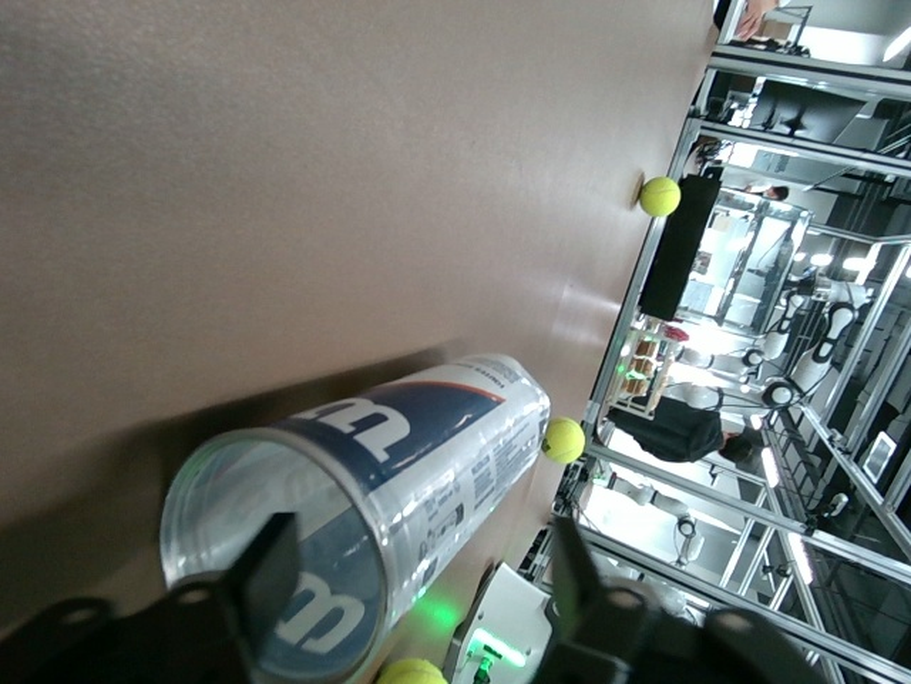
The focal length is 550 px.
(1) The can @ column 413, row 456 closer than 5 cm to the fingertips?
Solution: yes
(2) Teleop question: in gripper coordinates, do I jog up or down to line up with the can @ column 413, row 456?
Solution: up
